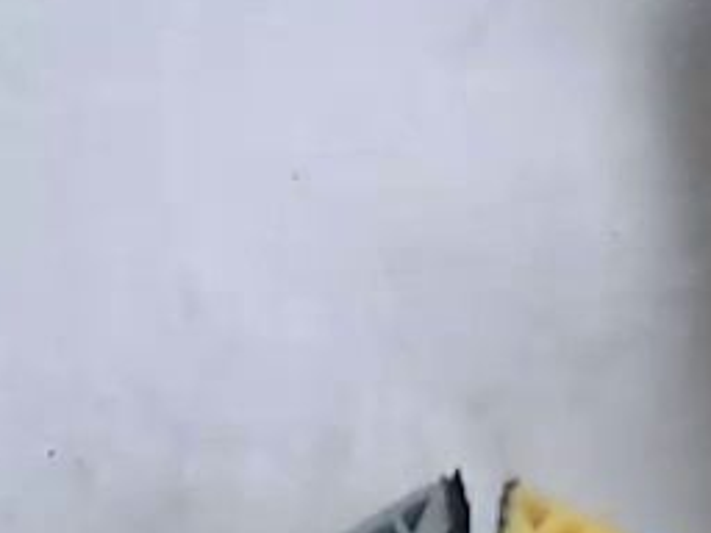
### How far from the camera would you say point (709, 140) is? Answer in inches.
Point (709, 140) sits about 7.8 in away.

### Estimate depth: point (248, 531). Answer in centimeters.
That's 20.5 cm.

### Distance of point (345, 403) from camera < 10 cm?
No.

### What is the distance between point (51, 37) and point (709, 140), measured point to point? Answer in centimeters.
I'd say 14.6 cm.

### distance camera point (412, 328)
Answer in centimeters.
Estimated at 20.7 cm.

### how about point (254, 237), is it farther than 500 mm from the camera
No.

